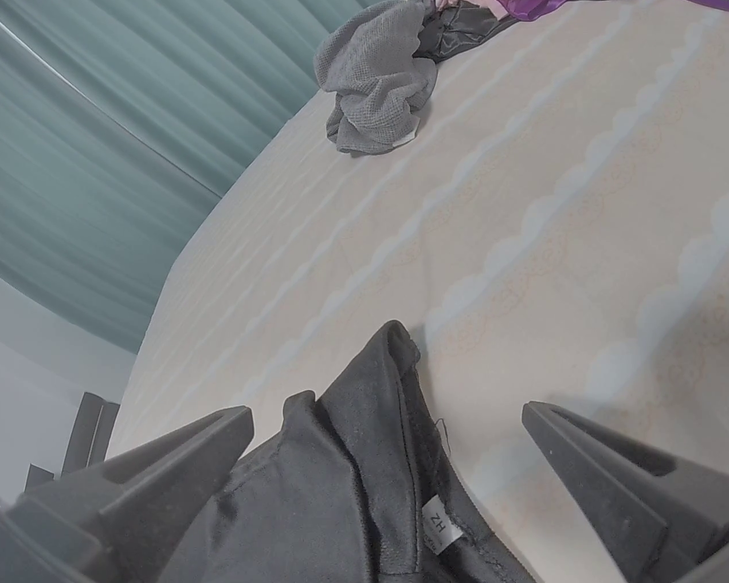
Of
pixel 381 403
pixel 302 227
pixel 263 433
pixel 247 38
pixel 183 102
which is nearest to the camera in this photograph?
pixel 381 403

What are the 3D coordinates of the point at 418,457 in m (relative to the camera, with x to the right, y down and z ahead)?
(0.022, 0.071, 0.117)

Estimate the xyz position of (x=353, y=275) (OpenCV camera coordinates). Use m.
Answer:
(-0.008, -0.012, 0.227)

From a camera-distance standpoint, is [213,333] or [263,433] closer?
[263,433]

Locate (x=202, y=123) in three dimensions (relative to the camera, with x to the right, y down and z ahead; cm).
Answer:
(-81.2, -80.8, 122.6)

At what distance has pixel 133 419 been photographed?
561 mm

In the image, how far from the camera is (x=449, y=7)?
286 mm

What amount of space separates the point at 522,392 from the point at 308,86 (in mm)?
1556

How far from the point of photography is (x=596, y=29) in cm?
15.2

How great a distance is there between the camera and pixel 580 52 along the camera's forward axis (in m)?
0.157

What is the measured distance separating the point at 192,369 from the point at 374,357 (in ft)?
1.199

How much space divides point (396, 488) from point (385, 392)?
1.68 inches

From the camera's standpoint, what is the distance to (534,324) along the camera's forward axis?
118mm

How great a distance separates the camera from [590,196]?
0.119 m

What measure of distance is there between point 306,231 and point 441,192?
0.576 ft

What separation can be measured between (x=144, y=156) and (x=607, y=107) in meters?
1.813

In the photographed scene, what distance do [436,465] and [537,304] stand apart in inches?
3.22

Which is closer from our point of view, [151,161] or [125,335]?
[151,161]

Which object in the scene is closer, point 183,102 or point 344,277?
point 344,277

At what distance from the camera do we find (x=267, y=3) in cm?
92.2

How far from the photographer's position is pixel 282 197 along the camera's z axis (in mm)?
482

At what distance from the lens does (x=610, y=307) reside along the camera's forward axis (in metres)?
0.096

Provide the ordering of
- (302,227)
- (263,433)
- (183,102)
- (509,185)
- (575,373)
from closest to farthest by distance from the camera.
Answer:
(575,373) < (509,185) < (263,433) < (302,227) < (183,102)
